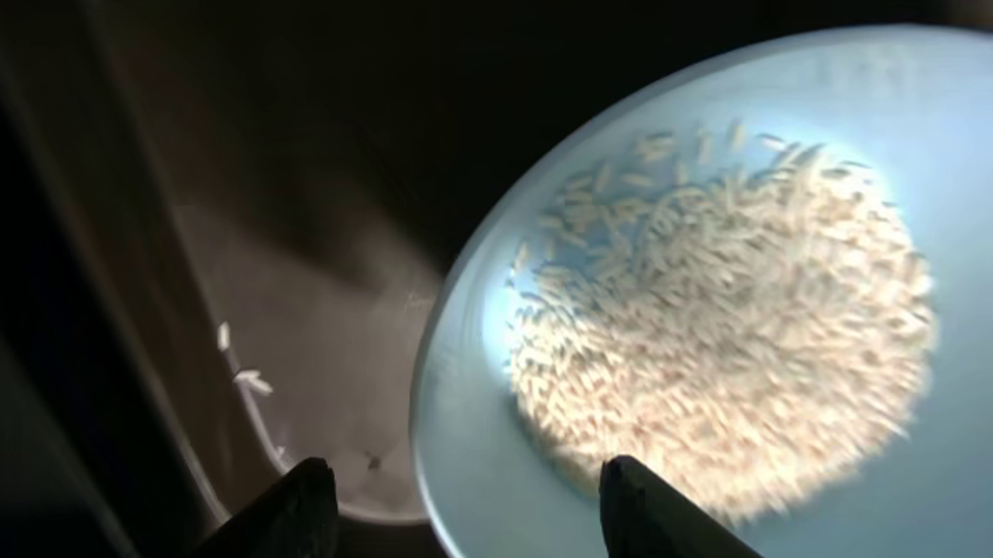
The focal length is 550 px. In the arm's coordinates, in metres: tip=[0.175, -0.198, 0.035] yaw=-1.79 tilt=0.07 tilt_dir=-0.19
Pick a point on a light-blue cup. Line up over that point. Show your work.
Light-blue cup: at (856, 535)
Where the gripper would land: (456, 460)
Error right in the image ≈ 0.086 m
Error up in the image ≈ -0.025 m
Image right, in the arm's axes = (cos(yaw), sin(yaw)) = (cos(-1.79), sin(-1.79)) = (-0.217, -0.976)
Image up, in the arm's axes = (-sin(yaw), cos(yaw)) = (0.976, -0.217)
Move = error right × image right + error up × image up = 0.086 × (-0.217, -0.976) + (-0.025) × (0.976, -0.217) = (-0.043, -0.079) m
New position = tip + move = (0.175, -0.198) + (-0.043, -0.079) = (0.132, -0.277) m
Distance to move = √((-0.043)² + (-0.079)²) = 0.090 m
Lined up before moving (within 0.02 m)? 0.090 ≥ 0.02, so no
